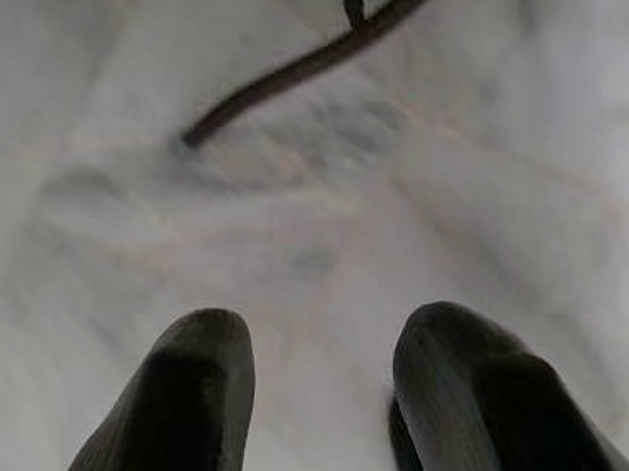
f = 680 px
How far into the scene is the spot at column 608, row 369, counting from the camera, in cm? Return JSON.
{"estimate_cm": 64.8}

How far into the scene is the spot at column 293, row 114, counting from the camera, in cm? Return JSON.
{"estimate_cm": 71.4}

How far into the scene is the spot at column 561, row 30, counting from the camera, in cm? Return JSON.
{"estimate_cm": 70.5}

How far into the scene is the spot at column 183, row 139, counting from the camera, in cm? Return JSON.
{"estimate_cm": 70.6}

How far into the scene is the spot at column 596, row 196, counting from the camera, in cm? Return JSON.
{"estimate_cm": 67.7}

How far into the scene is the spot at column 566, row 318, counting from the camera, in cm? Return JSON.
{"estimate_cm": 65.8}

